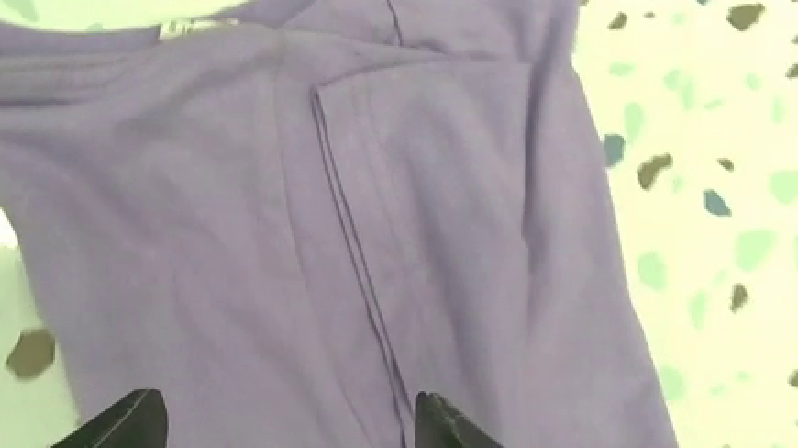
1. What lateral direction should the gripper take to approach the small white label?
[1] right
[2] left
2
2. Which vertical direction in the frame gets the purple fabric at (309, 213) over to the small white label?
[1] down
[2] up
2
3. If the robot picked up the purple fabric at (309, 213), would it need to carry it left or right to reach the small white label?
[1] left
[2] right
1
